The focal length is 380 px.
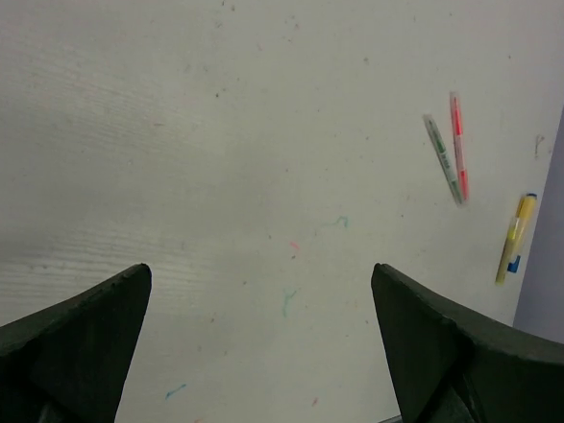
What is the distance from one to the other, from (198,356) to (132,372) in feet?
0.154

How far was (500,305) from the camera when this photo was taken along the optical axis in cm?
65.3

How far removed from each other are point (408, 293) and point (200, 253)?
0.579 ft

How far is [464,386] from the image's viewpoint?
7.8cm

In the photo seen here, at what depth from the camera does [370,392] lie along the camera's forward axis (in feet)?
1.403

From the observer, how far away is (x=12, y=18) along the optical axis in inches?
6.91

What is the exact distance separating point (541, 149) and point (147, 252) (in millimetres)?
717

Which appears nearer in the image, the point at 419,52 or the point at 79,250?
the point at 79,250

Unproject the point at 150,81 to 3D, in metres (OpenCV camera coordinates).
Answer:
(-0.077, -0.077, 0.219)

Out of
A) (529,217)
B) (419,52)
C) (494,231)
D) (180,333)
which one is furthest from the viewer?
(529,217)

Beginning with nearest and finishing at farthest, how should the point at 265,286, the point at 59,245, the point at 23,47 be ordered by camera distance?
the point at 23,47 → the point at 59,245 → the point at 265,286

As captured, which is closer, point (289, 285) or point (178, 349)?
point (178, 349)

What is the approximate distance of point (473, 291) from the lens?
56.6 centimetres

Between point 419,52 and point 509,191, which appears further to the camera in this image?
point 509,191

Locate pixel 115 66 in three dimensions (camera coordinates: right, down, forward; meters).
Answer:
(-0.092, -0.080, 0.206)

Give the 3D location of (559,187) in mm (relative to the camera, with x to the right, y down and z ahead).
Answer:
(549, -47, 725)

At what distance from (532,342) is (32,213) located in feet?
0.712

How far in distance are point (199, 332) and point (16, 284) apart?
11.9cm

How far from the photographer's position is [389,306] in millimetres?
127

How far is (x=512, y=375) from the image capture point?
6.2 centimetres

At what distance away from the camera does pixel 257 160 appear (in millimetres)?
277

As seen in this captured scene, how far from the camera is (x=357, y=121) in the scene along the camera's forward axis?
34.0 cm
